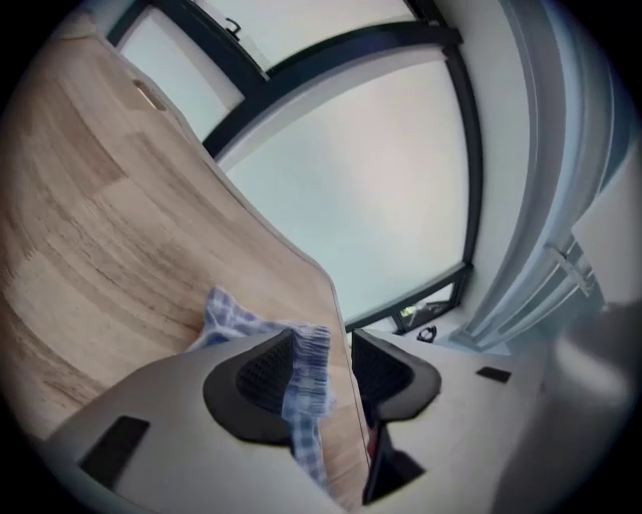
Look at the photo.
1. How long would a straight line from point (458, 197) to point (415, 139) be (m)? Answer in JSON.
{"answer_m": 0.537}
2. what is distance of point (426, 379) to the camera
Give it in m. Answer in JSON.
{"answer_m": 0.038}
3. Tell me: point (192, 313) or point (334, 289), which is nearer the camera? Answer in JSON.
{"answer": "point (192, 313)"}
